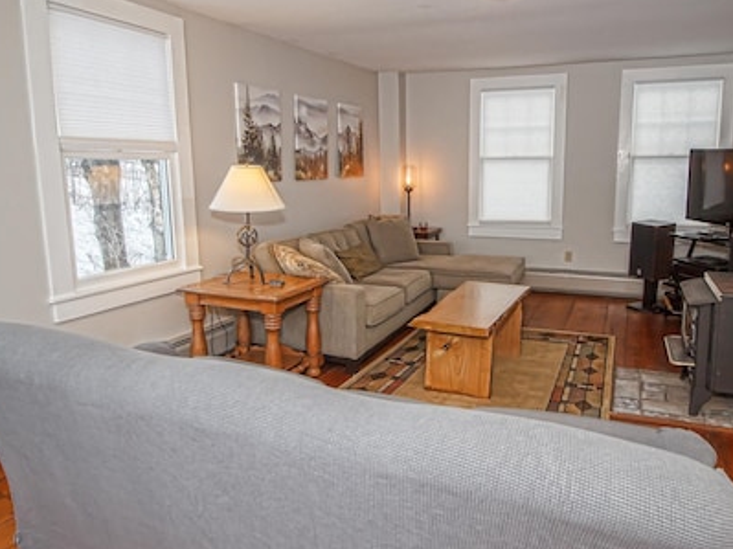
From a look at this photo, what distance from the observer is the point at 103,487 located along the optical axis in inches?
63.8

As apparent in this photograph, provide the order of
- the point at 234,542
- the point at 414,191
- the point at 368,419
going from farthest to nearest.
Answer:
the point at 414,191
the point at 234,542
the point at 368,419

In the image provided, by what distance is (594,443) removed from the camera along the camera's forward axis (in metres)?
1.00

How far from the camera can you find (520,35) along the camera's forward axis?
433cm

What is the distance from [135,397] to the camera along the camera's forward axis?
139cm

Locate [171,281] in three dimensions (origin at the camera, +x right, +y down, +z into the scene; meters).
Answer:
(-1.22, 0.04, 3.76)

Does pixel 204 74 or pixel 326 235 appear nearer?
pixel 204 74

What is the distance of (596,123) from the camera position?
5557 millimetres

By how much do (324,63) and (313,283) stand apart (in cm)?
253

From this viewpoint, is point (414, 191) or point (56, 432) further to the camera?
point (414, 191)

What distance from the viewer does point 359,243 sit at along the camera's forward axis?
207 inches

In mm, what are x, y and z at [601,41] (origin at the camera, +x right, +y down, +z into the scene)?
(1922, -1904, 4477)

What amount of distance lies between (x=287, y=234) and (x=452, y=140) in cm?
240

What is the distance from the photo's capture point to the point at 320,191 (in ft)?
17.5

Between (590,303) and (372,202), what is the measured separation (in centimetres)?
256

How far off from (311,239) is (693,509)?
388cm

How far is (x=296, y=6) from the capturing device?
3.63 meters

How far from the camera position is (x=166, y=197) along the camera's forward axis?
3.73 metres

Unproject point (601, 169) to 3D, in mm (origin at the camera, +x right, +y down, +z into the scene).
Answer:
(2404, -1070, 5620)

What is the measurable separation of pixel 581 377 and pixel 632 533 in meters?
2.95

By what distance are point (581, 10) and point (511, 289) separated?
1925 mm

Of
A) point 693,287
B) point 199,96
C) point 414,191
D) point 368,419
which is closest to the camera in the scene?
point 368,419
